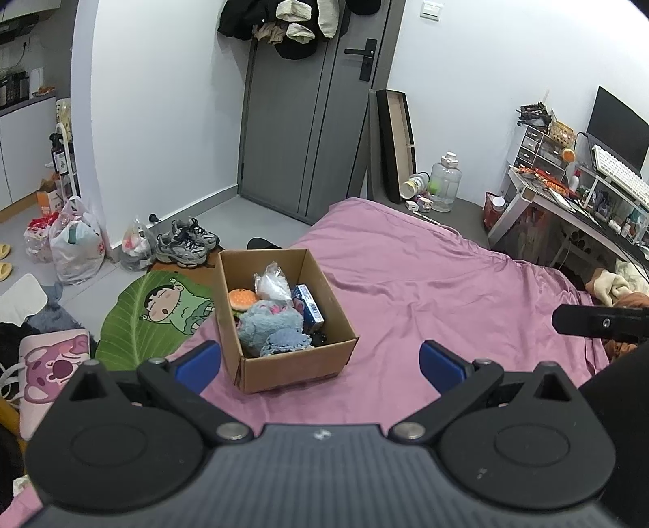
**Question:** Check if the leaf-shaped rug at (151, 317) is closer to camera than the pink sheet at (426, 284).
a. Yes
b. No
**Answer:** b. No

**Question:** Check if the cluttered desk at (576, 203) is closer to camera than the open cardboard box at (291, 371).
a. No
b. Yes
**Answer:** a. No

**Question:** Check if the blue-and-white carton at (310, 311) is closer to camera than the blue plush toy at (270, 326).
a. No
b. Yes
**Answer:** a. No

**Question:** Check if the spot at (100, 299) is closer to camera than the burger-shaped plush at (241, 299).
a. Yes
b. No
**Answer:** b. No

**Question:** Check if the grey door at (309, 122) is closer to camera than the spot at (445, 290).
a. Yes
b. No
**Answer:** b. No

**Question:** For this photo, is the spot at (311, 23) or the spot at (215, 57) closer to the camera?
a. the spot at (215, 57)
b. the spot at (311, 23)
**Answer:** b. the spot at (311, 23)

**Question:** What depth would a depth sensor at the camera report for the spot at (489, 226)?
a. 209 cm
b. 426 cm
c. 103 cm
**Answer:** c. 103 cm

